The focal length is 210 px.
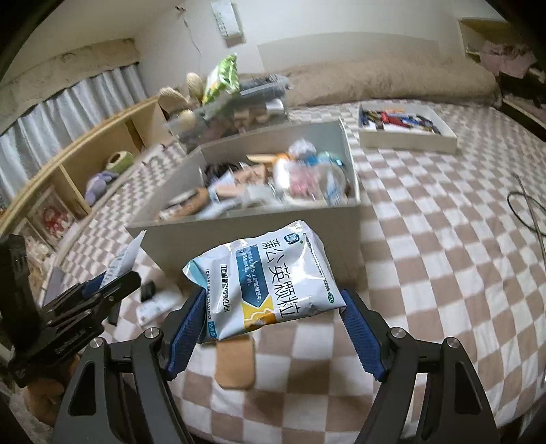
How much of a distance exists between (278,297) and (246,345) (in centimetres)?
13.4

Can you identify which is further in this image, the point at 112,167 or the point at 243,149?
the point at 112,167

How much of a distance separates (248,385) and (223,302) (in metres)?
0.130

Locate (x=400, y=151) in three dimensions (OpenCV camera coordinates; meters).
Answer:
(0.301, -0.199, 0.413)

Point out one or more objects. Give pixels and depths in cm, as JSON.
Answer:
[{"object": "flat bamboo-coloured board", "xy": [235, 362], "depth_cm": 18.4}, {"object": "open white rectangular shoe box", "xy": [250, 221], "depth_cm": 18.5}, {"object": "white remote control", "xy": [153, 305], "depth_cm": 26.4}]

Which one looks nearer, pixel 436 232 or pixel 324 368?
pixel 324 368

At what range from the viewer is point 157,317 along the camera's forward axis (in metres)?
0.252

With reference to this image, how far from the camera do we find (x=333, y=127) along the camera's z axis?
13.28 inches

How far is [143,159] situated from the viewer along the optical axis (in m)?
0.854

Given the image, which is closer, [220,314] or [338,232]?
[220,314]

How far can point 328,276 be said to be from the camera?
0.101m

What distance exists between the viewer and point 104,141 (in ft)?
2.560

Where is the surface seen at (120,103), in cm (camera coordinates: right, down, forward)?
(-98.3, -83.5, 87.7)

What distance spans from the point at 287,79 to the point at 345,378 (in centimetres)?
60.9

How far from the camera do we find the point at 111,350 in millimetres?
56

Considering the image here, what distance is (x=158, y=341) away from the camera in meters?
0.064

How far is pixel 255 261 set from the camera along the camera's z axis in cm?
11.0

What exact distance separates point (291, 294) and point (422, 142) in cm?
50.7
